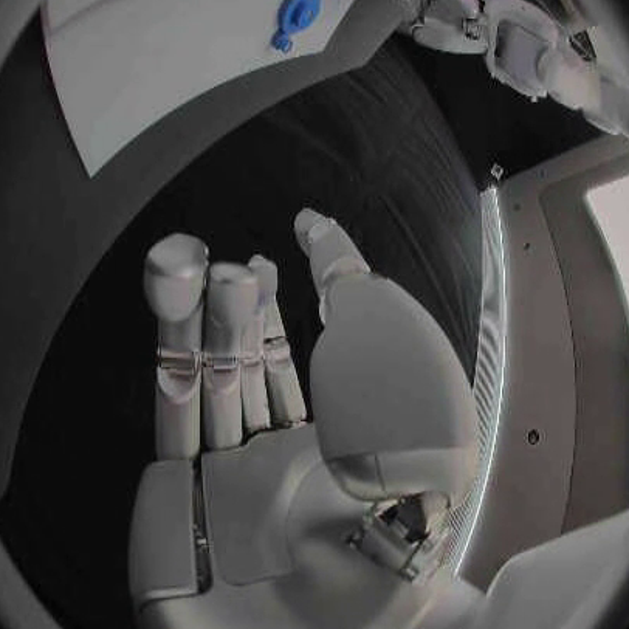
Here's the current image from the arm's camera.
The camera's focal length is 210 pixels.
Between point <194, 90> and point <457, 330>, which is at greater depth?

point <457, 330>

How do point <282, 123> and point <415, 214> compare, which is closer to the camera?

point <282, 123>

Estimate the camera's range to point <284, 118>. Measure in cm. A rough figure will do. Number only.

69

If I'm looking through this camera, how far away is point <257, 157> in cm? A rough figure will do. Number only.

62

